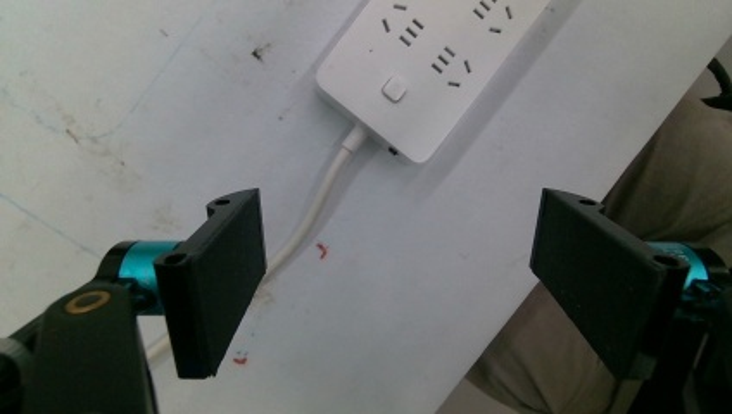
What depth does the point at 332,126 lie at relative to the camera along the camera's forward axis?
251 millimetres

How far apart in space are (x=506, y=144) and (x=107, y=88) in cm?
26.7

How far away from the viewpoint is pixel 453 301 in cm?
27.3

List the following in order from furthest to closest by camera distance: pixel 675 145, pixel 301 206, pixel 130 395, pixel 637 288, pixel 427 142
pixel 675 145, pixel 301 206, pixel 427 142, pixel 637 288, pixel 130 395

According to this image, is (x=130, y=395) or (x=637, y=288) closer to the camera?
(x=130, y=395)

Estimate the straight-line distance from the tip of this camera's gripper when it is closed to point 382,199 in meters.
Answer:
0.148

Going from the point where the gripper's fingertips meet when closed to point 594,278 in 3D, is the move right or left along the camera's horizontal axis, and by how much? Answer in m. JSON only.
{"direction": "right", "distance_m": 0.041}

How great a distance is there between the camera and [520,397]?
412 mm

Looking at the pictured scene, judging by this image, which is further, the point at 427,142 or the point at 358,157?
the point at 358,157

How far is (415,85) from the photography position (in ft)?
0.742

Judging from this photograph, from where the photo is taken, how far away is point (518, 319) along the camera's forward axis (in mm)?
403

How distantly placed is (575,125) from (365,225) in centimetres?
17.0

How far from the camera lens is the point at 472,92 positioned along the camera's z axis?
0.231 metres

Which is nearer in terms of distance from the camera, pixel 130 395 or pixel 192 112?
pixel 130 395

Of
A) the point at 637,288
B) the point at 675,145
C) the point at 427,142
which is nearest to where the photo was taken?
the point at 637,288

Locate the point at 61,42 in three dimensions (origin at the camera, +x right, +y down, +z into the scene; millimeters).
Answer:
(-186, -101, 227)

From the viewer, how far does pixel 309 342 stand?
0.865 feet

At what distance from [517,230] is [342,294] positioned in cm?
13.5

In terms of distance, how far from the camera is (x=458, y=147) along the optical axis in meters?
0.263

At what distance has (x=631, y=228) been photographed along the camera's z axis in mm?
447

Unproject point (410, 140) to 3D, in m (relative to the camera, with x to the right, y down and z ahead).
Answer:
(0.028, -0.040, 0.229)

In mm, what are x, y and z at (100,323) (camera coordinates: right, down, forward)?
(-43, 19, 60)

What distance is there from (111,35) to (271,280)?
0.185m

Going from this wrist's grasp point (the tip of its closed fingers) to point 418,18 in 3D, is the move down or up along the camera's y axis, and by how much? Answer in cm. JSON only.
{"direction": "up", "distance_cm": 11.9}

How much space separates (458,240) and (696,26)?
9.33 inches

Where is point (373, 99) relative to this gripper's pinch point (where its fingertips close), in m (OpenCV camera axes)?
(-0.005, -0.071, 0.112)

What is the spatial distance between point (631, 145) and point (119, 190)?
1.184 ft
